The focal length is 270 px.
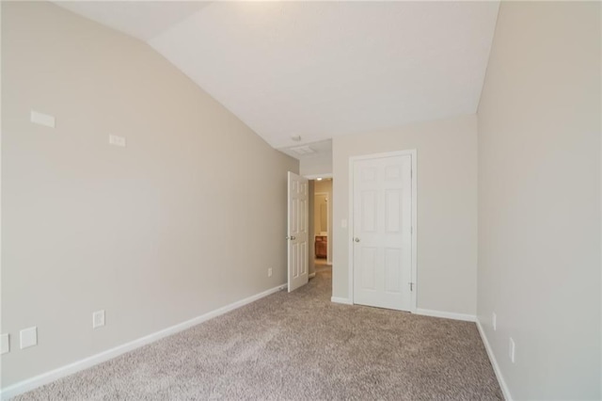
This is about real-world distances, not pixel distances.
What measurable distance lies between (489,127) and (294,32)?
1.89m

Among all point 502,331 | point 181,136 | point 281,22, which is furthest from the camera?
point 181,136

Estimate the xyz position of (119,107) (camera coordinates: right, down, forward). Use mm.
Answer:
(-1631, -835, 2475)

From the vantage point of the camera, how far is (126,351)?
8.05 feet

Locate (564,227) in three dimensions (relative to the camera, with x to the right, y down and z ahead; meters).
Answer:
(0.98, 0.10, 1.02)

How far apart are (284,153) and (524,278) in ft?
12.7

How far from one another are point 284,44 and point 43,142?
2.07 metres

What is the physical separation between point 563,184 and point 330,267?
5.64 meters

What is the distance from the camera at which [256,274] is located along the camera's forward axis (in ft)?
13.2

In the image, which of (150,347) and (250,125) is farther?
(250,125)

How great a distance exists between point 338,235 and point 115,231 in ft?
8.80

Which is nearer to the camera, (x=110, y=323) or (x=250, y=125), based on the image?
(x=110, y=323)

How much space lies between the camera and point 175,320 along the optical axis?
289cm

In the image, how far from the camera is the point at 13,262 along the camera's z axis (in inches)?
72.9

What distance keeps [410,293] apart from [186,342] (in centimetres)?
261

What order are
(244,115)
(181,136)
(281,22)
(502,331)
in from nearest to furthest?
(502,331)
(281,22)
(181,136)
(244,115)

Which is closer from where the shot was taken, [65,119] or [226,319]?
[65,119]

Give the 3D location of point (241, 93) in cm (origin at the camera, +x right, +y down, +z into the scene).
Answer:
(-71, -128, 328)

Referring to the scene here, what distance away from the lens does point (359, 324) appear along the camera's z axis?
3.06 m

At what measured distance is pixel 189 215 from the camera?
121 inches

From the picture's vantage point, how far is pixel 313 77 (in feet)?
9.48

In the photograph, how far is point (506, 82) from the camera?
1.79 metres

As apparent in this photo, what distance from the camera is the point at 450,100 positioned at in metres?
2.98
